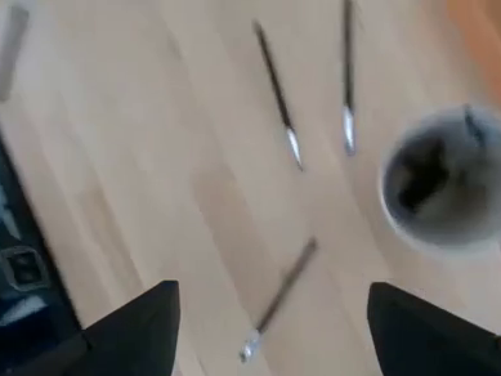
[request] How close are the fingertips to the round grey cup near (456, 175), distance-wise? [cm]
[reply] My estimate: 24.0 cm.
